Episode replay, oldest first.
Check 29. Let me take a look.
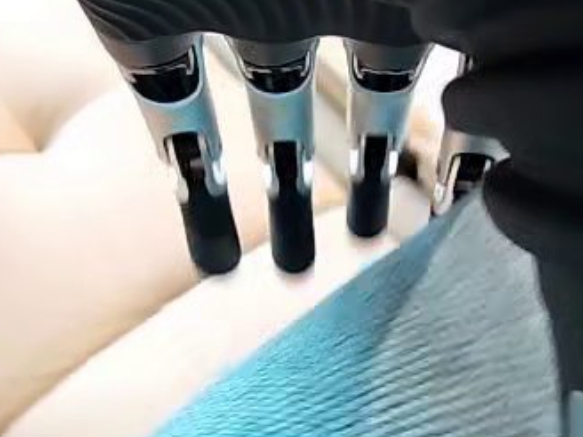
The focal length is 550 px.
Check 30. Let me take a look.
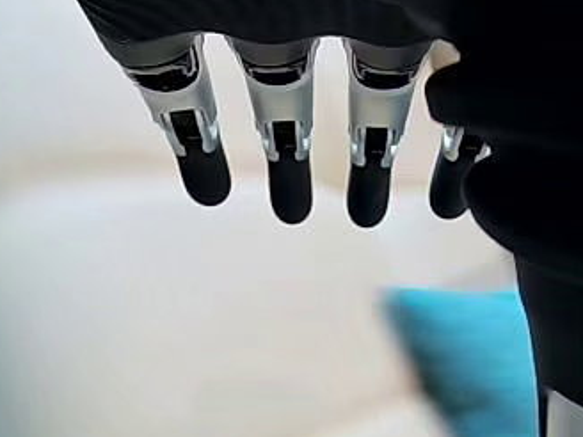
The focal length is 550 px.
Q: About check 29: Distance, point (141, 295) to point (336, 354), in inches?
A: Approx. 12.3 in
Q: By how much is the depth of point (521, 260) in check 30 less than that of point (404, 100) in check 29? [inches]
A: 3.4 in
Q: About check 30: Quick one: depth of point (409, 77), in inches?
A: Approx. 5.8 in
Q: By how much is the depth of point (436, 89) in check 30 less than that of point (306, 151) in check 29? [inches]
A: 4.1 in
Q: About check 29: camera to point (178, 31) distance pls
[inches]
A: Approx. 4.2 in
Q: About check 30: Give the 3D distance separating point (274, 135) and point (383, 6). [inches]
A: Approx. 3.5 in
